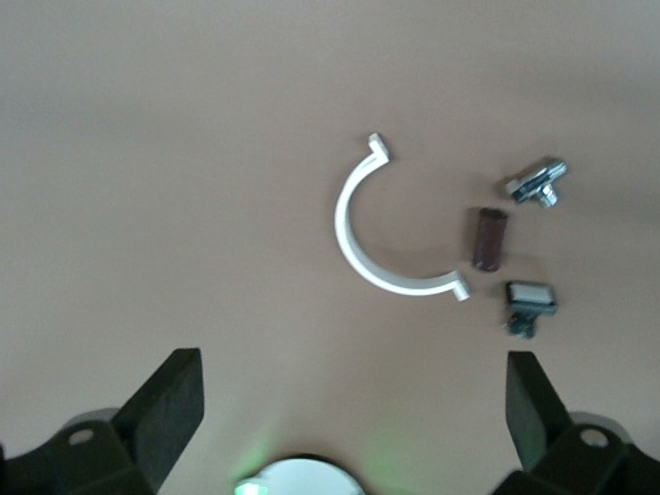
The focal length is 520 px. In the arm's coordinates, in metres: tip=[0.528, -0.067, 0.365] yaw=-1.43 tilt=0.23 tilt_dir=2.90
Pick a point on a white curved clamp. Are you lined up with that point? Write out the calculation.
White curved clamp: at (452, 282)
Going straight down, the gripper lands at: (408, 134)
Gap right in the picture ≈ 0.046 m
Gap up in the picture ≈ -0.158 m
Picture right, in the arm's axes = (cos(yaw), sin(yaw)) = (cos(-1.43), sin(-1.43)) = (0.140, -0.990)
Picture up, in the arm's axes = (-sin(yaw), cos(yaw)) = (0.990, 0.140)
Move = gap right × picture right + gap up × picture up = 0.046 × (0.140, -0.990) + (-0.158) × (0.990, 0.140) = (-0.150, -0.068) m
New position = tip + move = (0.528, -0.067) + (-0.150, -0.068) = (0.378, -0.135) m
Length of the move = √((-0.150)² + (-0.068)²) = 0.165 m
Lined up (within 0.02 m)? 0.165 ≥ 0.02, so no
